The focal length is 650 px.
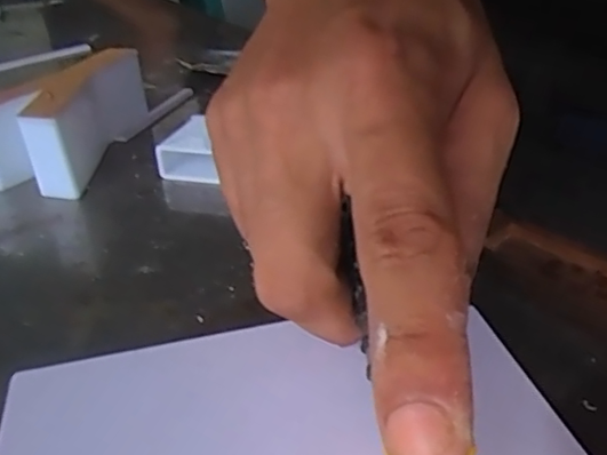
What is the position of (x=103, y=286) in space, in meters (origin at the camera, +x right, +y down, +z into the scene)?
(-0.075, 0.022, 0.238)

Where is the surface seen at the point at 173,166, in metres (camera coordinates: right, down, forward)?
(-0.065, -0.031, 0.319)

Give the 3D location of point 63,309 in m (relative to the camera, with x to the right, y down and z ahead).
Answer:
(-0.086, 0.029, 0.225)

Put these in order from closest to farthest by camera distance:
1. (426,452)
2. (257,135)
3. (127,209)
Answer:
(426,452) < (257,135) < (127,209)

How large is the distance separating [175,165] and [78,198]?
5.0cm

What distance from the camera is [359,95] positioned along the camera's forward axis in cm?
14.8

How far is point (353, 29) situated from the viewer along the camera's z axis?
16.0cm

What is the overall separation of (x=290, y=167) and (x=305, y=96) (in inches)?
0.68

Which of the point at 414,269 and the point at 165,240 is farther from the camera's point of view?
the point at 165,240

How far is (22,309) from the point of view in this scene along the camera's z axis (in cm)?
22.6

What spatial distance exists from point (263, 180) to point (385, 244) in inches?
1.68

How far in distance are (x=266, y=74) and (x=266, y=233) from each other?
42mm

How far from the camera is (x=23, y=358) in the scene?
209mm

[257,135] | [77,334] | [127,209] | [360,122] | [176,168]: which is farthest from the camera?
[176,168]

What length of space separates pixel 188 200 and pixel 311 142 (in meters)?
0.148

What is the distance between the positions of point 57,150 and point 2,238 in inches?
1.85

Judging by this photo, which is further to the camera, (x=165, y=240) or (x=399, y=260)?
(x=165, y=240)

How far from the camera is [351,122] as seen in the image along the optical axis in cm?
14.7

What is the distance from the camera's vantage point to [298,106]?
6.22 inches

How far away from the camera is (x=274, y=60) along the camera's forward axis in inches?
6.66

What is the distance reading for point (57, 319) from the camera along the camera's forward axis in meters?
0.221

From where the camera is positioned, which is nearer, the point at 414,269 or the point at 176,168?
the point at 414,269

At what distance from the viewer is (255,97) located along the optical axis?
0.166 meters
